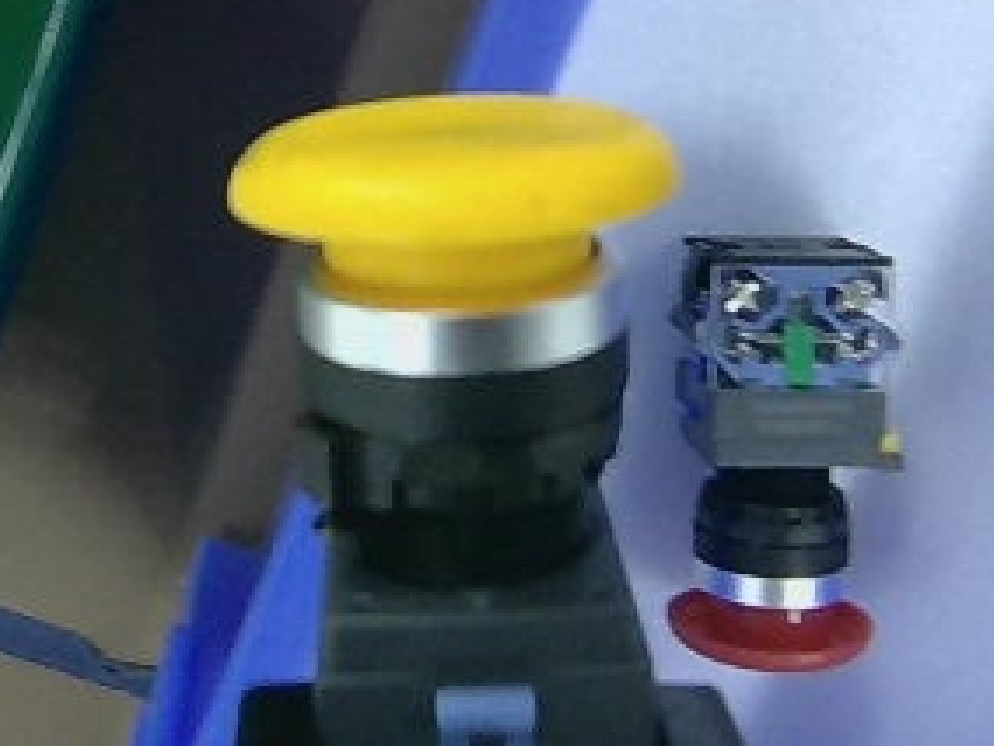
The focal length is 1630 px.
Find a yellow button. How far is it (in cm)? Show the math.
Position in the image: (467, 201)
Endpoints: (229, 201), (659, 201)
Span in the image = 659 − 229 = 430 px
Actual span ≈ 3.8 cm
Depth = focal length × actual span / span in the image = 1630 × 3.8 / 430 = 14.4 cm
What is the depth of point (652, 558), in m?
0.326
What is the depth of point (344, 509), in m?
0.144
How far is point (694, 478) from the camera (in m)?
0.321
